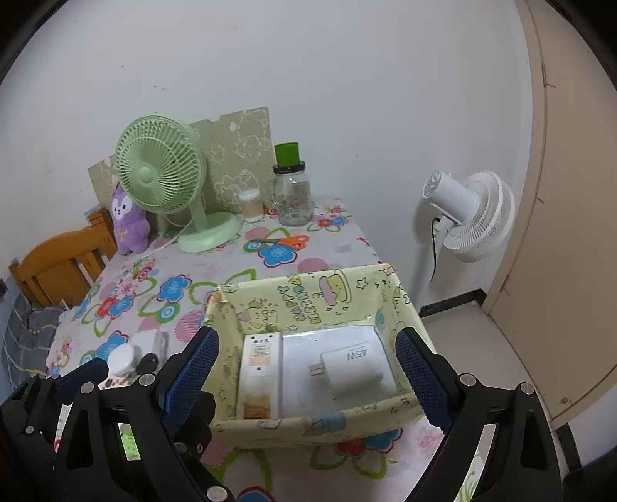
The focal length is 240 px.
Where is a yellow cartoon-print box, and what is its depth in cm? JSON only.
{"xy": [358, 295], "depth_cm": 26.3}
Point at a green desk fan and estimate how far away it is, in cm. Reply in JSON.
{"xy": [159, 168], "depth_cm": 34.3}
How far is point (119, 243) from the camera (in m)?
0.520
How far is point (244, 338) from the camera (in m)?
0.277
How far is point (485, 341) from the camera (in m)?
0.946
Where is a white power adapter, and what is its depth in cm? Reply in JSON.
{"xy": [352, 368], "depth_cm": 22.1}
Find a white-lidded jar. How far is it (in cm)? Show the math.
Location: (249, 199)
Opposite edges: (247, 189), (255, 221)
Span in the image = √((255 − 247)² + (221 − 189)²) = 33 px
True span ≈ 8.4 cm
Distance = focal length × true span / span in the image = 240 × 8.4 / 33 = 61.1 cm
